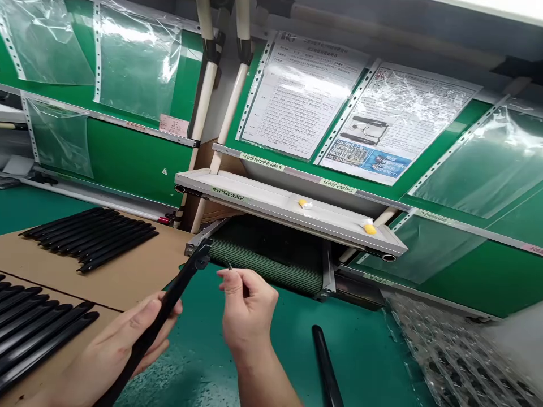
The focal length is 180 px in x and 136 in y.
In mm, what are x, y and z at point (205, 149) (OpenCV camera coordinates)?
(-233, -253, 630)

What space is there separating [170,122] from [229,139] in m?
0.206

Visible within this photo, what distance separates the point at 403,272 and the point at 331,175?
0.515 meters

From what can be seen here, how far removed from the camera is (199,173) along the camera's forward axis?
1.805 feet

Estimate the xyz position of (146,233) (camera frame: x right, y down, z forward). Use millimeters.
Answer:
(-471, 151, 679)

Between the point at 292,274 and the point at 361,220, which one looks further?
the point at 292,274

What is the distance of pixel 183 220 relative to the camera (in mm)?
790

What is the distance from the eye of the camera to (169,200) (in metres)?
0.706

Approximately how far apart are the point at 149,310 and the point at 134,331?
22 mm

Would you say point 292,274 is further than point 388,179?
Yes

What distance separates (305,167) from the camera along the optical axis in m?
0.517

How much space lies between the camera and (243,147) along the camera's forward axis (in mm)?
520

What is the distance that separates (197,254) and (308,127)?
454 mm

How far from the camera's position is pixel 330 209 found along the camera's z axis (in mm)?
570

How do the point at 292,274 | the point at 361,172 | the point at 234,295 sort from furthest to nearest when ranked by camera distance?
the point at 292,274 → the point at 361,172 → the point at 234,295

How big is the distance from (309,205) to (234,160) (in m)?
0.326

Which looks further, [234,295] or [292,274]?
[292,274]

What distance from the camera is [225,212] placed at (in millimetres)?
730

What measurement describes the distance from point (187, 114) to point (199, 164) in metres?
0.202

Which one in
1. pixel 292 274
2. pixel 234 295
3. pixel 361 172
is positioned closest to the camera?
pixel 234 295

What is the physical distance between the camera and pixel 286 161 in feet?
1.689

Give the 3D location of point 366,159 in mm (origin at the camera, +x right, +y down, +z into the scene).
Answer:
(250, -155, 472)

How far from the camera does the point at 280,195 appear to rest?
56.2cm
